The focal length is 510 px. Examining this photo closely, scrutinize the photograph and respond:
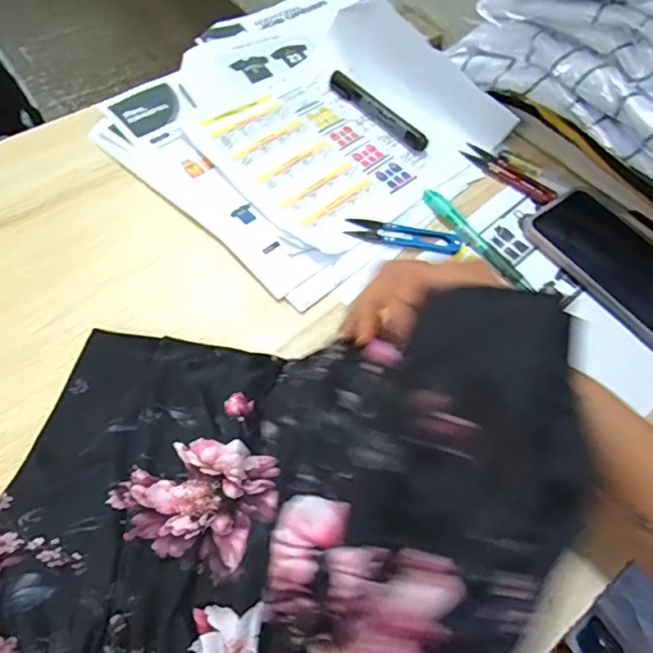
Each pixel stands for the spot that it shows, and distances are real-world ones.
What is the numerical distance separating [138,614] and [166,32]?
7.088ft

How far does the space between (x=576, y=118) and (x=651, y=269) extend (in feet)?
0.495

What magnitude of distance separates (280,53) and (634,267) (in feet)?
1.398

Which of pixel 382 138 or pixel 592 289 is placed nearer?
pixel 592 289

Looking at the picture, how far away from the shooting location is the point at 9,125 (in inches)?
27.27

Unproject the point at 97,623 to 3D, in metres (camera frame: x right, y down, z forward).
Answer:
(-0.125, 0.163, 0.279)

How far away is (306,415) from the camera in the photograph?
12.34 inches

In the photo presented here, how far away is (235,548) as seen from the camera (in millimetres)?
309

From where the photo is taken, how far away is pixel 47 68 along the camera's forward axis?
1.795 m

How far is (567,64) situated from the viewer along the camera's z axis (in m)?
0.427

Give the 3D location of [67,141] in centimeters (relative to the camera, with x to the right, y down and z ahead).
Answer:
(-24.3, -17.4, 47.9)

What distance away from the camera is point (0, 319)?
15.62 inches

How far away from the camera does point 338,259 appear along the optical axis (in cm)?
44.0

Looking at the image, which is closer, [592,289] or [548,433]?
[548,433]

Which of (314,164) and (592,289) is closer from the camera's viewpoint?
(592,289)

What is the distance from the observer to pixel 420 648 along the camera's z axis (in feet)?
0.555

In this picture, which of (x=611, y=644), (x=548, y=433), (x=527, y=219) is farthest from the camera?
(x=611, y=644)

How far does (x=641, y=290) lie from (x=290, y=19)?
488mm

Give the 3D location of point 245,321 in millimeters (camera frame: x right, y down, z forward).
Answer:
(-65, -4, 409)

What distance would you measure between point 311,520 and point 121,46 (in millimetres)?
2134

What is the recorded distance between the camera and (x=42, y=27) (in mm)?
1918

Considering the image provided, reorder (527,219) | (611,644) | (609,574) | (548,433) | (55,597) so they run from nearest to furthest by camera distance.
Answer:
(548,433) < (55,597) < (609,574) < (527,219) < (611,644)

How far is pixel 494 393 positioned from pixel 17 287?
1.239 ft
